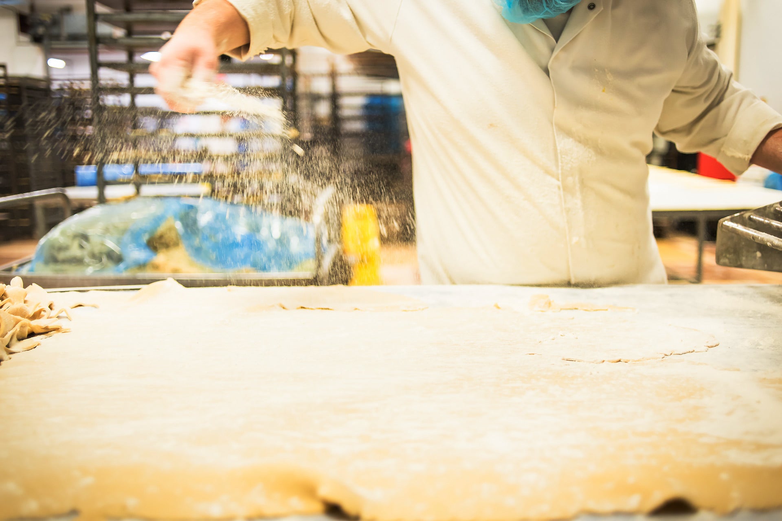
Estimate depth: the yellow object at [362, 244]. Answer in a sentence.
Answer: I'd estimate 2.71 meters.
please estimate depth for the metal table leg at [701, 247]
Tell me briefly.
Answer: Estimated at 2.76 meters.
